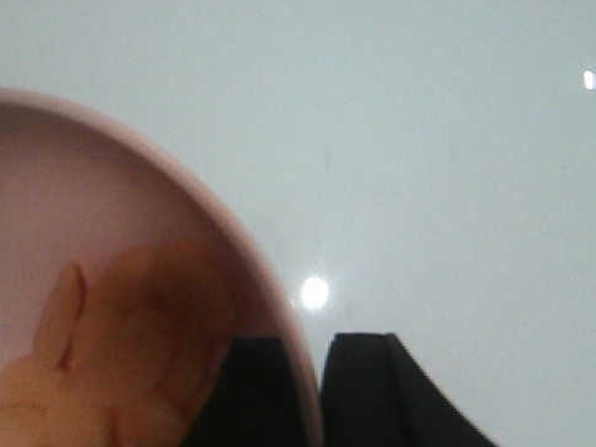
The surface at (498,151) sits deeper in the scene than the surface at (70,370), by 27.6 cm.
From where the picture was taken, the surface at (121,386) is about 15.1 cm away.
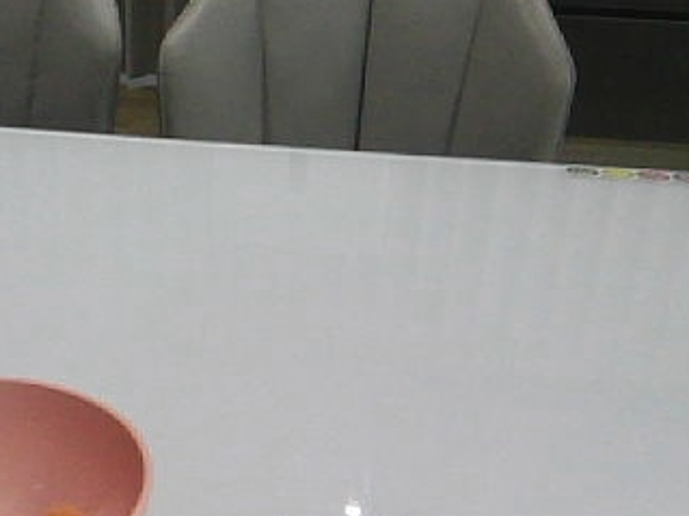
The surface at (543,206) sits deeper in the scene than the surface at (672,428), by 28.2 cm.
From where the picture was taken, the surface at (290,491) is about 44.0 cm away.
